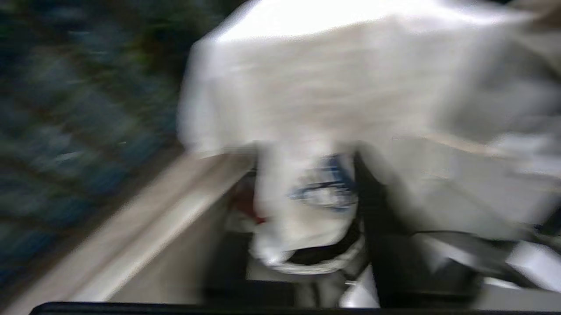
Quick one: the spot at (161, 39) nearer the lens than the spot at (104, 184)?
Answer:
Yes
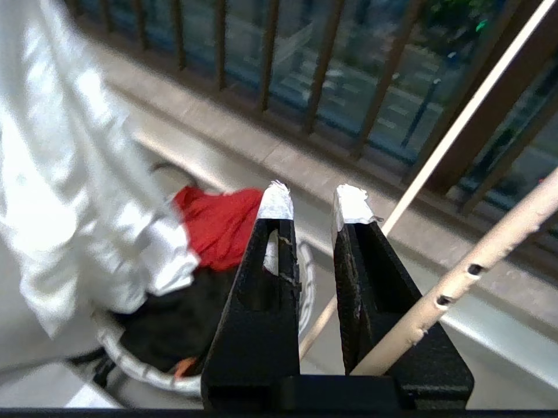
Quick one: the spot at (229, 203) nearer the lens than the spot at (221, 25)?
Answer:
Yes
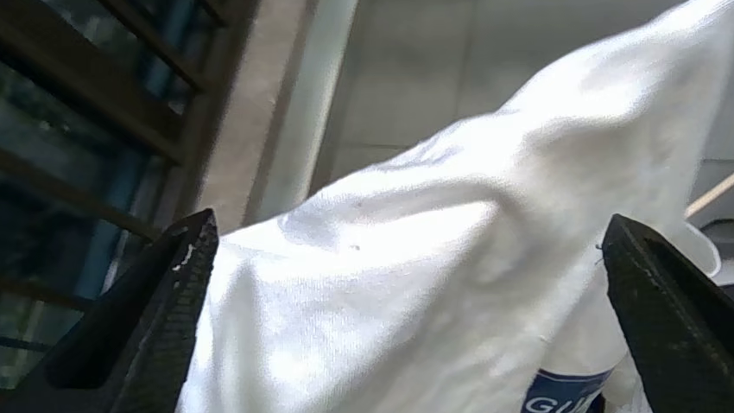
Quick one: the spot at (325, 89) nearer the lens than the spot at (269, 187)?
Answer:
No
